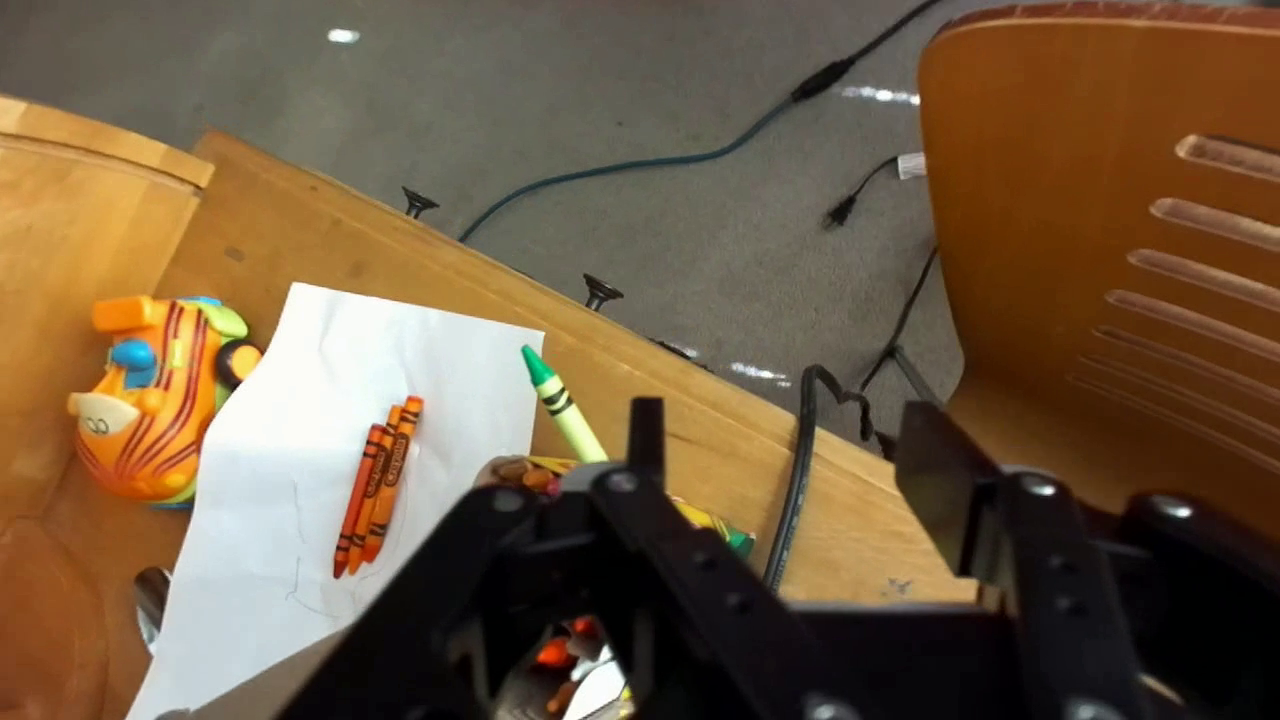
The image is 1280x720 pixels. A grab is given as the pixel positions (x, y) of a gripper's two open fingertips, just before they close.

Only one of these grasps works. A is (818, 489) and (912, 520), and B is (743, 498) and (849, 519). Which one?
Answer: B

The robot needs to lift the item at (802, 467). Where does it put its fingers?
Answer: [[761, 500], [829, 517]]

